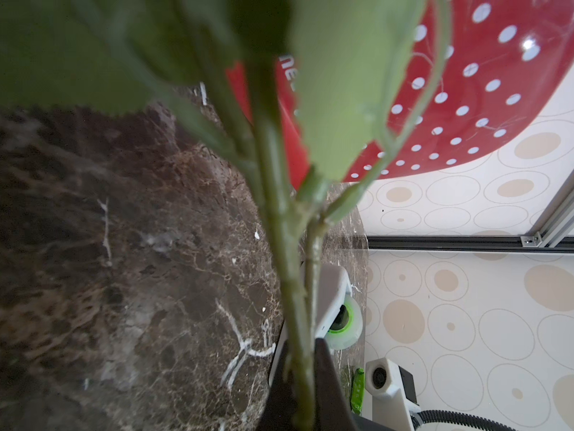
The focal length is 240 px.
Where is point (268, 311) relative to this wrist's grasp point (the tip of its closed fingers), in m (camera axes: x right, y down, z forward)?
(-0.022, 0.025, 0.109)

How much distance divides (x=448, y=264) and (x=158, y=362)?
750 millimetres

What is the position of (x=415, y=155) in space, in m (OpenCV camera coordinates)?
(0.094, -0.041, 0.170)

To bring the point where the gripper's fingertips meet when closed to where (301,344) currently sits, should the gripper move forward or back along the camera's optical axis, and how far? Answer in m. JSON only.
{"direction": "back", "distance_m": 0.028}

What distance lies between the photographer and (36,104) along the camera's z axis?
84 millimetres

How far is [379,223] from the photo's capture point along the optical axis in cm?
68.7

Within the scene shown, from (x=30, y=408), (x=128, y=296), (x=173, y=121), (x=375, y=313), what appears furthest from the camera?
(x=375, y=313)

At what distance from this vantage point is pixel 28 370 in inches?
3.18

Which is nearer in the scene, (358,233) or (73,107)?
(73,107)

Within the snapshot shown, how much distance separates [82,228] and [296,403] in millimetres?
93

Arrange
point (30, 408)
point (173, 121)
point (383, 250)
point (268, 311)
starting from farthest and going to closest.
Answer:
point (383, 250) → point (268, 311) → point (173, 121) → point (30, 408)

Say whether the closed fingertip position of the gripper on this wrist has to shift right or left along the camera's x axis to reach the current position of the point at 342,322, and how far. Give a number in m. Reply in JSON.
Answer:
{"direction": "right", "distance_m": 0.049}

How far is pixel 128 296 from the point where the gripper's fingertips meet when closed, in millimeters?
77

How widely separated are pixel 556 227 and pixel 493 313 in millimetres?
229

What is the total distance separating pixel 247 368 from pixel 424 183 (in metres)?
0.512

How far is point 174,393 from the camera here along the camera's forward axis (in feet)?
0.409

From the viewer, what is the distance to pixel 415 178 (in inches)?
20.25

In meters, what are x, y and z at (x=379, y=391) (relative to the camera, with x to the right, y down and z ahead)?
(0.096, 0.170, 0.243)

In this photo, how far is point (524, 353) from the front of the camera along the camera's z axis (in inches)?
19.97

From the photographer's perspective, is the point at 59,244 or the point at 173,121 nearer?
the point at 59,244

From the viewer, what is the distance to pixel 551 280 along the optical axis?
0.542 m

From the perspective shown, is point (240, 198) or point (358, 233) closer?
point (240, 198)

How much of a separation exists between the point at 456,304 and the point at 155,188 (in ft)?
2.420

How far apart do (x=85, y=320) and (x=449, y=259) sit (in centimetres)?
78.6

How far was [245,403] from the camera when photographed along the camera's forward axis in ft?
0.568

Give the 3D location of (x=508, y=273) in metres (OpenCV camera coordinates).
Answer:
(0.575, 0.141, 0.585)

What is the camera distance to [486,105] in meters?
0.128
